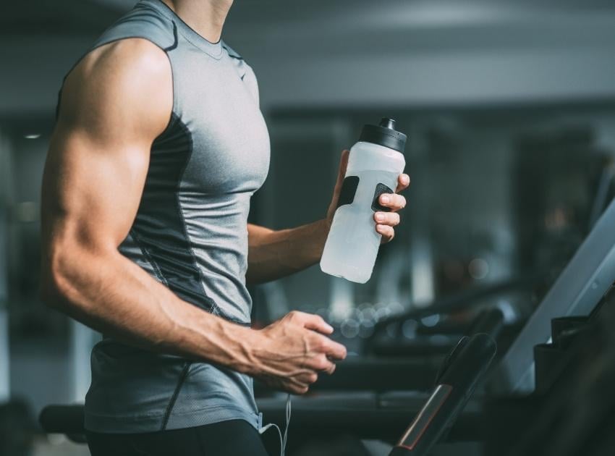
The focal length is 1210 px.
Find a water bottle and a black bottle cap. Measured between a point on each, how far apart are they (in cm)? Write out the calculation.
Water bottle: at (364, 202), depth ≈ 177.4 cm
Black bottle cap: at (384, 135), depth ≈ 175.3 cm
Difference across the image ≈ 10.0 cm
Depth difference = 177.4 − 175.3 = 2.1 cm
Distance = √(difference across the image² + depth difference²) = √(10.0² + 2.1²) = 10.2 cm
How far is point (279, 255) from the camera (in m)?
2.037
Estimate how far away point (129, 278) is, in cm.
156.3
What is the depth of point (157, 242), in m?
1.671
